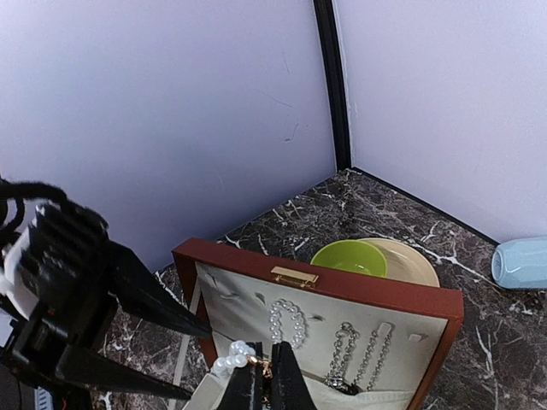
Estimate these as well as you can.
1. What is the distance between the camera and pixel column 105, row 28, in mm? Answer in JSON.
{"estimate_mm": 365}
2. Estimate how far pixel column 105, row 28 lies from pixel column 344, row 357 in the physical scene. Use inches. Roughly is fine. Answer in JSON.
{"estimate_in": 21}
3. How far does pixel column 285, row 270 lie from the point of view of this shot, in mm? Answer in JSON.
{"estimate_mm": 200}
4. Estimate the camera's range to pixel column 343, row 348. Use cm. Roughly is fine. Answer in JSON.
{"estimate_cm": 22}
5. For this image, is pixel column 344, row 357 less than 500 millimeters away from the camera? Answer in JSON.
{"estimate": true}
